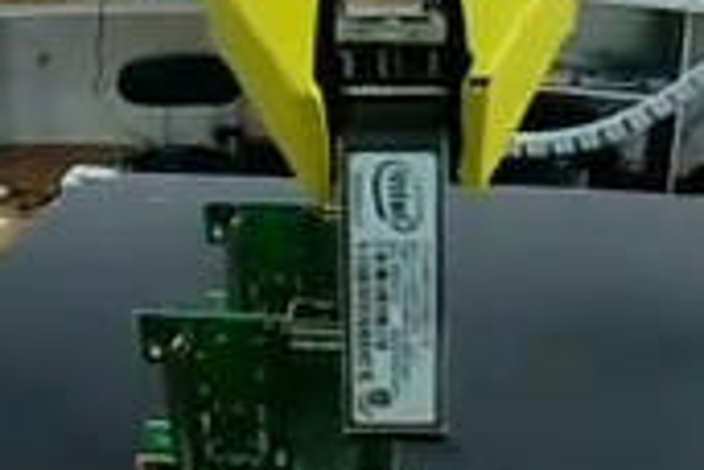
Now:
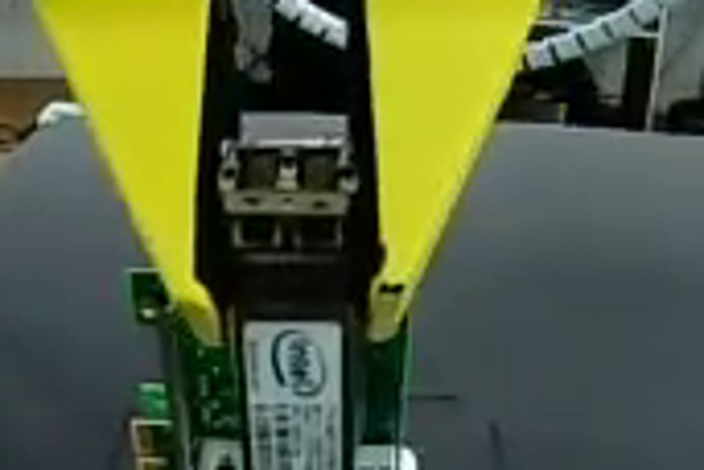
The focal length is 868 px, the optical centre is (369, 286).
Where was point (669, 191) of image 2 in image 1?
[677, 244]
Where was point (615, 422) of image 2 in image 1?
[620, 467]
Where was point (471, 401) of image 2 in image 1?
[474, 455]
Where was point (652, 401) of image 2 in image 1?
[657, 448]
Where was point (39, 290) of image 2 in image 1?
[58, 340]
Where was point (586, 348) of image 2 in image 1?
[593, 397]
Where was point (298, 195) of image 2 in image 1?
moved
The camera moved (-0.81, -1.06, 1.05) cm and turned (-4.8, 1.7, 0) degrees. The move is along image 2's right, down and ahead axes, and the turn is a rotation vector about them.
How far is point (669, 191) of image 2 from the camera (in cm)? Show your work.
In image 1: (677, 244)
Lens distortion: too large to triangulate
Estimated depth ≈ 61.3 cm
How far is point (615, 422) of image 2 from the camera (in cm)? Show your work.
In image 1: (620, 467)
Lens distortion: too large to triangulate
Estimated depth ≈ 38.3 cm
